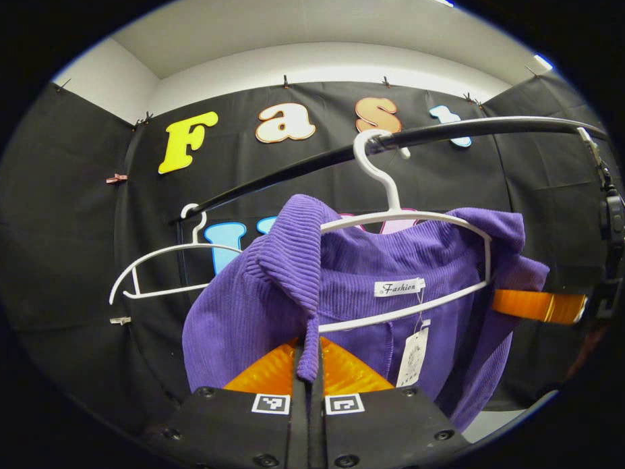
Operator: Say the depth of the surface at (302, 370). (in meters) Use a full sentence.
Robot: The depth of the surface at (302, 370) is 0.089 m.
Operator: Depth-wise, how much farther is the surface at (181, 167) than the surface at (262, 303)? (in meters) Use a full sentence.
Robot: With the surface at (262, 303) set to zero depth, the surface at (181, 167) sits at 0.593 m.
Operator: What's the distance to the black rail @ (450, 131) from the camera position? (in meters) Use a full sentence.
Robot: Relative to the camera, the black rail @ (450, 131) sits at a depth of 0.131 m.
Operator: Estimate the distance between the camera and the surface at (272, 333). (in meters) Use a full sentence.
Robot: Judging by eye, the surface at (272, 333) is 0.129 m from the camera.
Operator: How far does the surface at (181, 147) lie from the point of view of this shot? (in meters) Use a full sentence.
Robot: The estimated depth of the surface at (181, 147) from the camera is 0.727 m.
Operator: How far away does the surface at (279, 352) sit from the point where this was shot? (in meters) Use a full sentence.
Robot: Measured from the camera, the surface at (279, 352) is 0.111 m away.
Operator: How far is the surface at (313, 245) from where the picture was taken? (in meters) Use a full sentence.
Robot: Judging by eye, the surface at (313, 245) is 0.133 m from the camera.
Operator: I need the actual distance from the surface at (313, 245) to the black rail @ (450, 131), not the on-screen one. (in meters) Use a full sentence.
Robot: The straight-line distance between the surface at (313, 245) and the black rail @ (450, 131) is 0.153 m.
